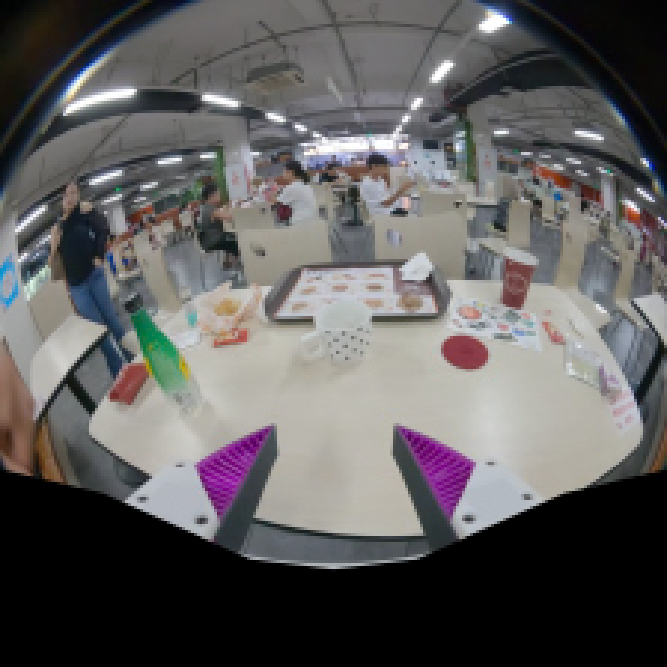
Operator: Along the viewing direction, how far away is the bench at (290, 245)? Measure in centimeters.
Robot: 89.5 cm
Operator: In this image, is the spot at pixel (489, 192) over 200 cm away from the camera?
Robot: yes
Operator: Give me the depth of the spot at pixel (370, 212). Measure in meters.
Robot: 2.340 m
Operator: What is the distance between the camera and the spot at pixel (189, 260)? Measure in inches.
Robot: 160.3 in
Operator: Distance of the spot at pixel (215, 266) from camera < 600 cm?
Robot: yes
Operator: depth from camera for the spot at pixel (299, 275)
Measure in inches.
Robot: 29.2 in
